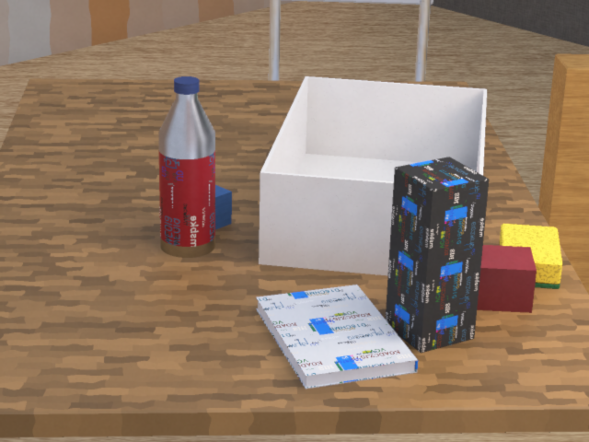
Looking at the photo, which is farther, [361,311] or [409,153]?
[409,153]

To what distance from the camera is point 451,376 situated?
1.358 metres

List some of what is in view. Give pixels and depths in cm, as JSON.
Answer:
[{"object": "box", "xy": [435, 252], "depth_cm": 135.6}, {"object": "bottle", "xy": [187, 175], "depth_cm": 155.6}]

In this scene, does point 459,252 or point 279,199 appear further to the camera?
point 279,199

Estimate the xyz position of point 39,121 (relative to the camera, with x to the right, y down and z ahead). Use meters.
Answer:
(-0.398, -0.155, 2.035)

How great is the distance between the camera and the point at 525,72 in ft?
16.771

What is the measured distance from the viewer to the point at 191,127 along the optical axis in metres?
1.541

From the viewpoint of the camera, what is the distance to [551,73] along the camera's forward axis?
16.764 ft

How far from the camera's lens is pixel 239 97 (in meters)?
2.166

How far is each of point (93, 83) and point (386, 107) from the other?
582mm

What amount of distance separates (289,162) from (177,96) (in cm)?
25.9

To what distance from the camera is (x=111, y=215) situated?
1712 mm

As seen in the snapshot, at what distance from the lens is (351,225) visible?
1.550m

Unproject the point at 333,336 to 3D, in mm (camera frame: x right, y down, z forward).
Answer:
(42, 123, 1397)

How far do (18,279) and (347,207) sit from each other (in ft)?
1.297

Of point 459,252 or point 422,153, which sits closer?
point 459,252

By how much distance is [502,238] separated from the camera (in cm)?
159.7

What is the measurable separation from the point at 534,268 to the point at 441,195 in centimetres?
20.4
